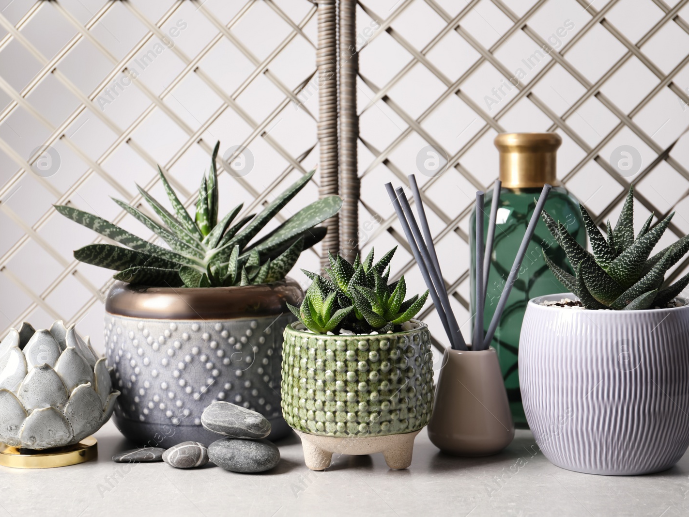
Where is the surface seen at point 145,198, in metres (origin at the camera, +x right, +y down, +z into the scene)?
(-0.20, -0.06, 0.71)

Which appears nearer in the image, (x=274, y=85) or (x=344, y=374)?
(x=344, y=374)

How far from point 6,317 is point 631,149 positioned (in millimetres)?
1000

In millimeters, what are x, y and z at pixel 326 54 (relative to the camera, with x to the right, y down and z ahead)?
(-19, -220, 748)

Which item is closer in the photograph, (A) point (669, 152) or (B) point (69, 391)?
(B) point (69, 391)

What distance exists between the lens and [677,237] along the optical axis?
32.9 inches

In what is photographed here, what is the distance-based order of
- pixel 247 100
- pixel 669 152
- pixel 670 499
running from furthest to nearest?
pixel 247 100 > pixel 669 152 > pixel 670 499

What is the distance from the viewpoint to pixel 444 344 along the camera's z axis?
2.86ft

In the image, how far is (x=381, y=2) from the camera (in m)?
0.79

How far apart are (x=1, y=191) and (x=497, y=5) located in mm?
597

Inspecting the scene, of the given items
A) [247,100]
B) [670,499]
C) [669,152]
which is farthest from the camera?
[247,100]

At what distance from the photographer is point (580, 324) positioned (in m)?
0.54

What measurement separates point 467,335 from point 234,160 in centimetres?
38

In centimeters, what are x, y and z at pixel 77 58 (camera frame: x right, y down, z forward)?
(-46, -34, 117)

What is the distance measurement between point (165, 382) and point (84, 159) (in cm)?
31

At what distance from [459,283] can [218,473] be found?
34 centimetres

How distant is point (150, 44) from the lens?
0.78 meters

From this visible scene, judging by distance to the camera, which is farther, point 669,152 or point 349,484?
point 669,152

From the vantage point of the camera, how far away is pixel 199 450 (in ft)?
1.94

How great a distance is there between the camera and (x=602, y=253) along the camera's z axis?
0.56 m

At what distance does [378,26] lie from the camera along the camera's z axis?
765mm

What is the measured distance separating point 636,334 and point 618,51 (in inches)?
25.6

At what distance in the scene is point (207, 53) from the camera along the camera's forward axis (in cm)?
78
